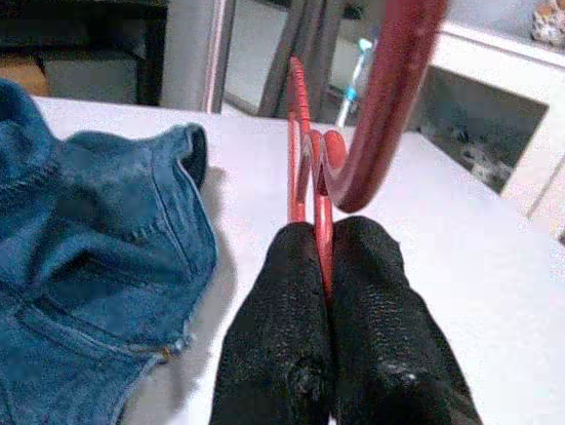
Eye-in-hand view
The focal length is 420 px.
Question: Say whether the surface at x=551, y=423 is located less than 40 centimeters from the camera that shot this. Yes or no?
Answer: yes

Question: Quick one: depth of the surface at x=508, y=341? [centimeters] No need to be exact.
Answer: 33

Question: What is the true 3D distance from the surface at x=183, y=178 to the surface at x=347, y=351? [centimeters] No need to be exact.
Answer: 26

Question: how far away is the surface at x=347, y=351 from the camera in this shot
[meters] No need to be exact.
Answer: 0.06

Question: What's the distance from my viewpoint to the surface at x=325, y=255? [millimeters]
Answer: 84

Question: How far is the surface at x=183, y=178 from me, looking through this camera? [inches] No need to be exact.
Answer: 12

